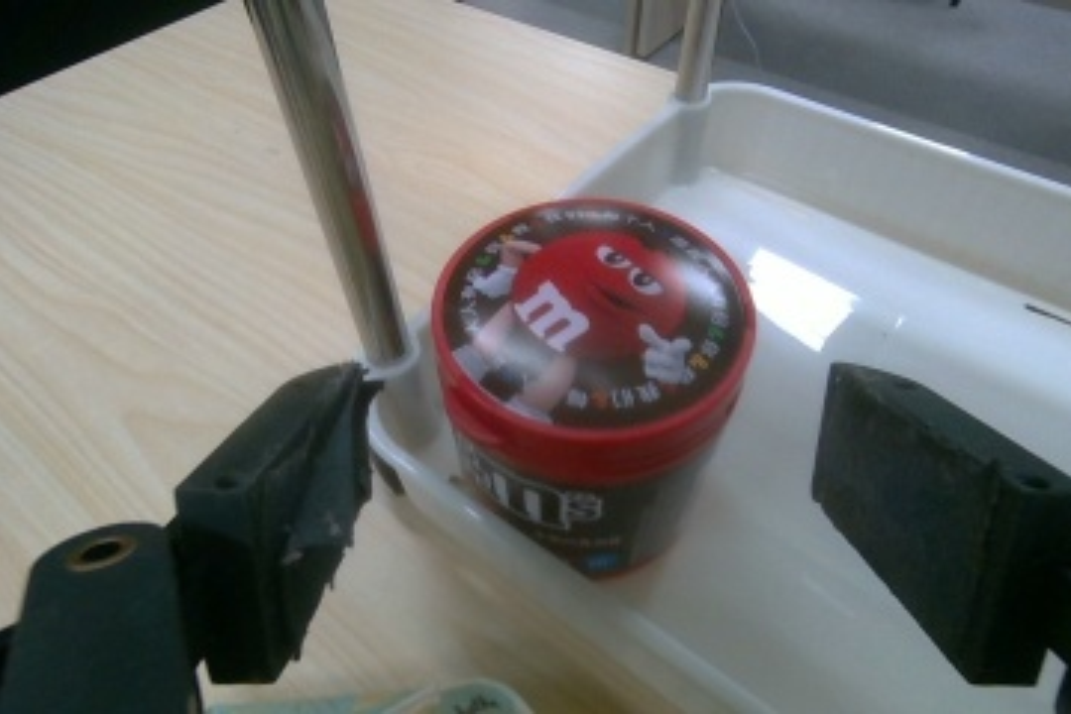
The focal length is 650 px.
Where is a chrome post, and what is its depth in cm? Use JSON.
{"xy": [334, 179], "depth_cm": 12.4}
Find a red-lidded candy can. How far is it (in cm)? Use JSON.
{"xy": [593, 370], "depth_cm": 12.4}
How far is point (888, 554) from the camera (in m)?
0.083
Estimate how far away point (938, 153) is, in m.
0.247
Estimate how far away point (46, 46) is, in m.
0.797
